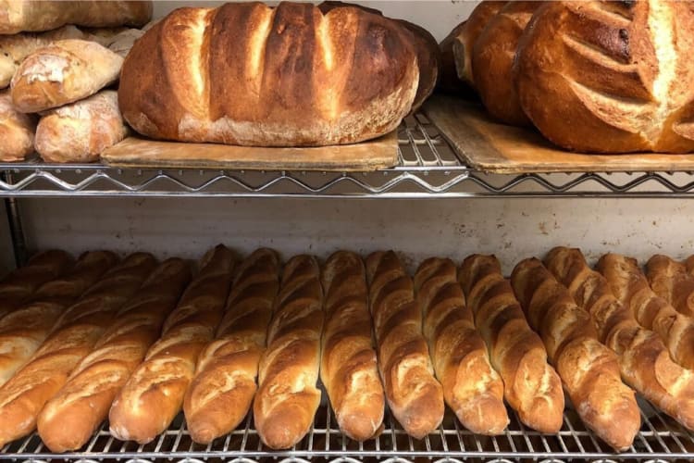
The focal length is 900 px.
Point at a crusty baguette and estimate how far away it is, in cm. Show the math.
Position in the image: (173, 354)
Opposite edges: (127, 439), (229, 250)
Span in the image = √((229 - 127)² + (439 - 250)²) = 215 px
Actual span ≈ 27.4 cm
Distance = focal length · actual span / span in the image = 900 · 27.4 / 215 = 114.7 cm
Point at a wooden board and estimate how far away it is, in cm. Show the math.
Position in the image: (251, 156)
Opposite edges: (101, 156), (395, 156)
Span in the image = 395 - 101 = 294 px
Actual span ≈ 32.1 cm
Distance = focal length · actual span / span in the image = 900 · 32.1 / 294 = 98.3 cm
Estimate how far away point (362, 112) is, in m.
1.02
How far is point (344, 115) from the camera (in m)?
1.01
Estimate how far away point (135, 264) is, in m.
1.42
